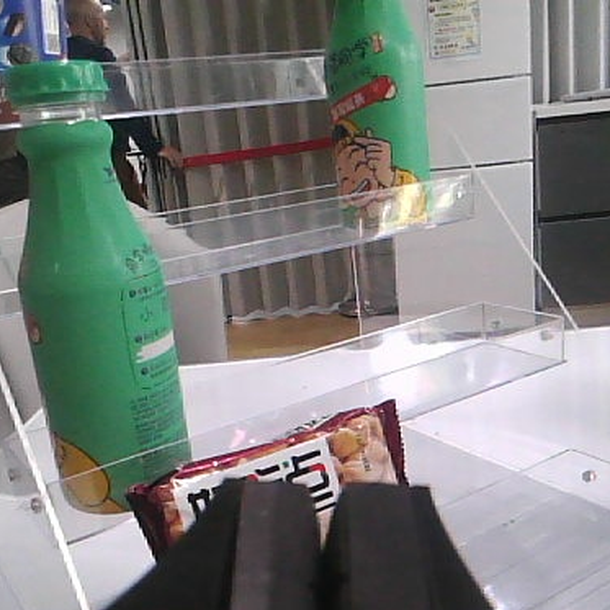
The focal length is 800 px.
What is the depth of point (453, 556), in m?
0.096
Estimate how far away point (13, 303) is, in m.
0.409
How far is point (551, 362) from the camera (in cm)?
52.3
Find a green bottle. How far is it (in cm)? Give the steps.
Position in the image: (98, 318)
Endpoints: (22, 297), (160, 271)
Apparent size = sqrt((160 - 22)**2 + (297 - 271)**2) = 140 px
Real size ~ 6.1 cm
Depth = focal length * real size / apparent size = 800 * 6.1 / 140 = 34.9 cm
